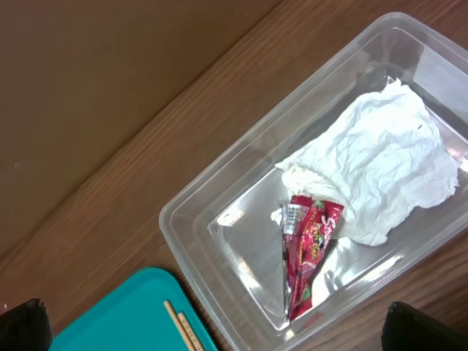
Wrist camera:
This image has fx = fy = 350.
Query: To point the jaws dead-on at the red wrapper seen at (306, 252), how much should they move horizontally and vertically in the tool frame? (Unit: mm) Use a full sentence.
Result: The alignment correction needed for the red wrapper seen at (306, 252) in the gripper's frame is 93 millimeters to the right and 136 millimeters down.
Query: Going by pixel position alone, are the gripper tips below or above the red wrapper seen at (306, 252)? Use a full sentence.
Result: In the picture, the gripper tips are below the red wrapper seen at (306, 252).
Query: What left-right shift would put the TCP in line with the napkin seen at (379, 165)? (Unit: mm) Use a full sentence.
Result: The lateral move that lines the hand up with the napkin seen at (379, 165) is 174 millimeters to the right.
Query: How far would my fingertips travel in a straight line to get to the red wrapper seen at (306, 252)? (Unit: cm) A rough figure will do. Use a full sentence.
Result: Distance from the claw tips to the red wrapper seen at (306, 252) is estimated at 28 centimeters.
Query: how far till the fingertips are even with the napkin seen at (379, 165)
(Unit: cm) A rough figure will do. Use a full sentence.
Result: In the pointing direction, the distance still to close between the jaws and the napkin seen at (379, 165) is 28 centimeters.
